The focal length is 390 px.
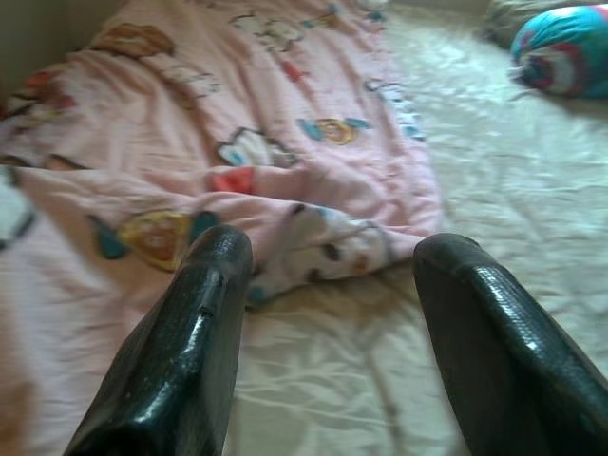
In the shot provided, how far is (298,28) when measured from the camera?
928 millimetres

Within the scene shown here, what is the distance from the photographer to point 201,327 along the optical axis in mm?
61

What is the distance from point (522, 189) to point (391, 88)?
328 mm

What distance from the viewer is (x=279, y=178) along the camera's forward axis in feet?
1.43

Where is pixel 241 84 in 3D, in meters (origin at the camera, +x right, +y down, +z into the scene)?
(-0.114, -0.263, 0.688)

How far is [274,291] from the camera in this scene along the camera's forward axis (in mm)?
400

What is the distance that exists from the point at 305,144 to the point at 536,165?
0.45 m

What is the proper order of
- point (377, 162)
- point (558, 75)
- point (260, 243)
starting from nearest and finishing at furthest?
point (260, 243)
point (377, 162)
point (558, 75)

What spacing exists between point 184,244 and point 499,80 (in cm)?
93.0

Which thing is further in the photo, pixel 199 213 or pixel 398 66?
pixel 398 66

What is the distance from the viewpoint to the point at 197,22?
0.84 meters

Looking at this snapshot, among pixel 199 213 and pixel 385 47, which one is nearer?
pixel 199 213

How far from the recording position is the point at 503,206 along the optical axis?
1.981 ft

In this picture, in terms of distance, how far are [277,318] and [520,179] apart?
522 millimetres

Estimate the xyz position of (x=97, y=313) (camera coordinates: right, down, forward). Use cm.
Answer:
(-18.2, 7.3, 33.3)

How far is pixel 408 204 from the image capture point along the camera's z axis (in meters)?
0.52

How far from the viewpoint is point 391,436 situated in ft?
1.09

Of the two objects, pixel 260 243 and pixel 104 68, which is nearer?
pixel 260 243

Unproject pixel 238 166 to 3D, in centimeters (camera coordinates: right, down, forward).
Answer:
(-8.1, -7.7, 47.1)

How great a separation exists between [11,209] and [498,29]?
1270 millimetres

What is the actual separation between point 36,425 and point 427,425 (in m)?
0.31

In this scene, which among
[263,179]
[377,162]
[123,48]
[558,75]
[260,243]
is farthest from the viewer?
[558,75]

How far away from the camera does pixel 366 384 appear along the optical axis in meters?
0.36
